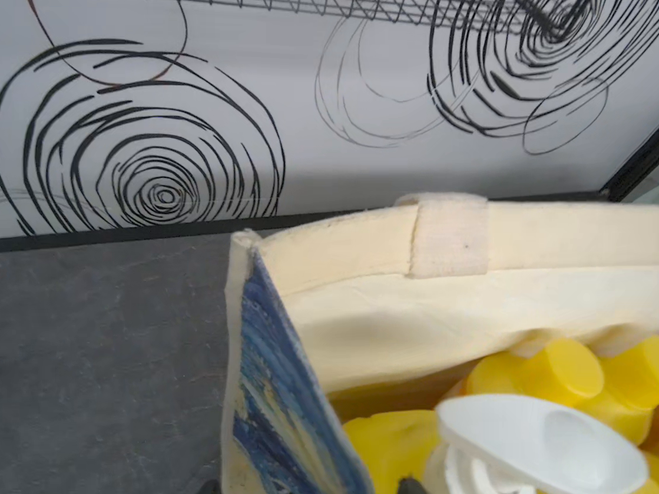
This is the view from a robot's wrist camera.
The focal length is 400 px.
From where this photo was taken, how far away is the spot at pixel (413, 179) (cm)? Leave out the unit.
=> 59.3
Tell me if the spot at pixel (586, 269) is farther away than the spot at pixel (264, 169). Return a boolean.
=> false
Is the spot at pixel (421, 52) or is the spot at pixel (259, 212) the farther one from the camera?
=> spot at pixel (259, 212)
